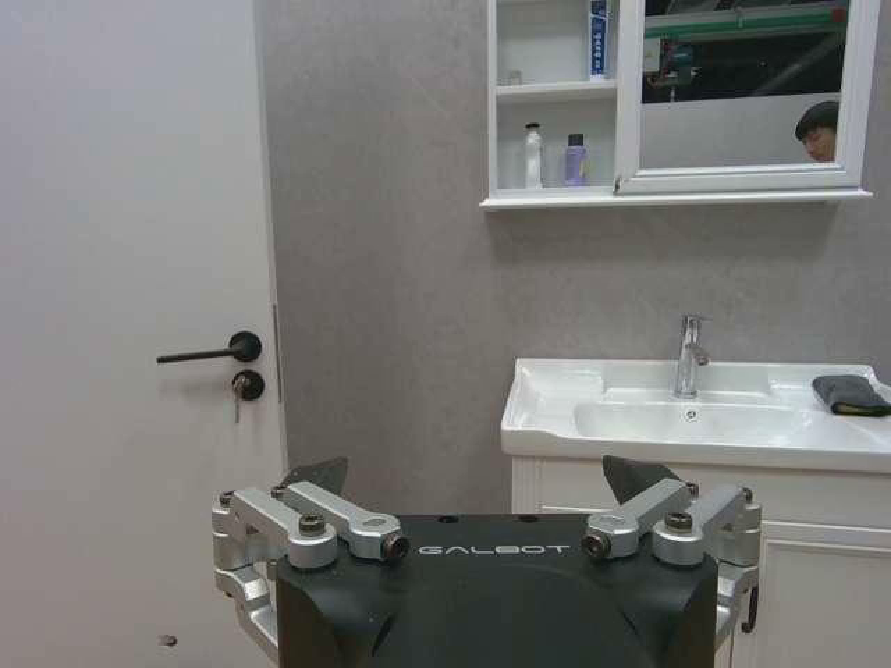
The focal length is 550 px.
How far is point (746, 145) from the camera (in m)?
1.15
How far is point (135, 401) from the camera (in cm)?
91.7
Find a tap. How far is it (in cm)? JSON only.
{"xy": [694, 355], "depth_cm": 121.9}
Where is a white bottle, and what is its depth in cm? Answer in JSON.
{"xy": [533, 139], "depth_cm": 123.2}
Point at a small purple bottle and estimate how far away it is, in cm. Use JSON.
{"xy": [577, 153], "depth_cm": 121.9}
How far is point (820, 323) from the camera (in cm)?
125.5
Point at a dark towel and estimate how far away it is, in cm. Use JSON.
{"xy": [849, 395], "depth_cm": 110.9}
